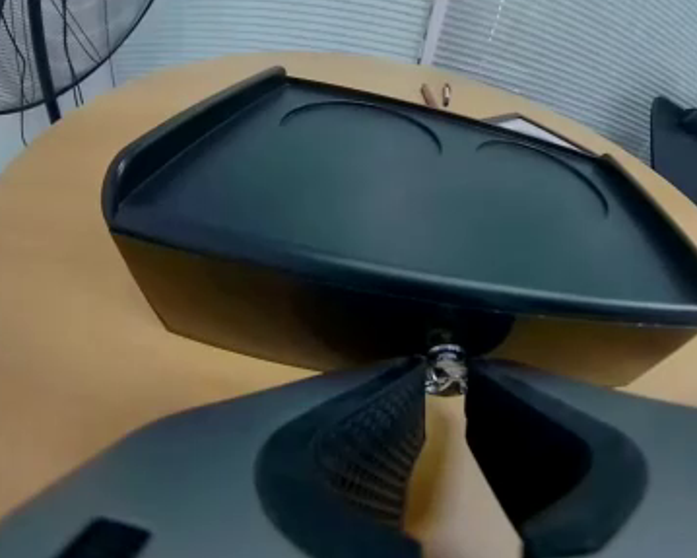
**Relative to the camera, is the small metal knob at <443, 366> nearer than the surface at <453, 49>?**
Yes.

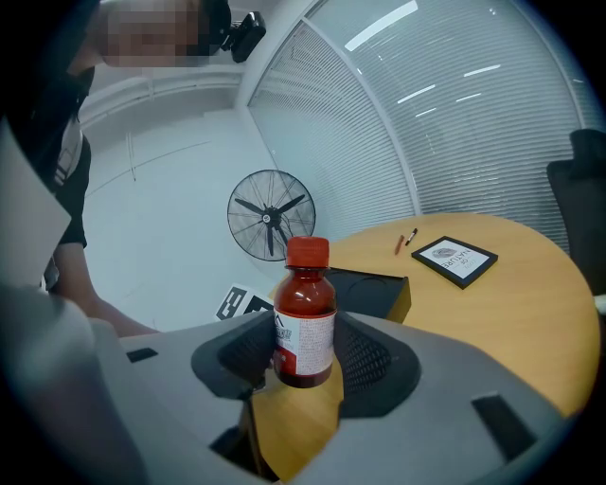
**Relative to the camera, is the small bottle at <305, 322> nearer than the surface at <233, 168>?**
Yes.

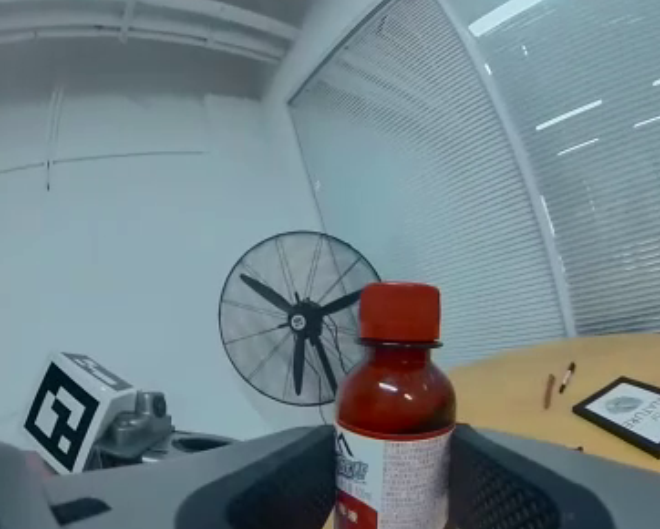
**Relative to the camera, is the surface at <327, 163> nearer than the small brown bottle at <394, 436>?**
No.

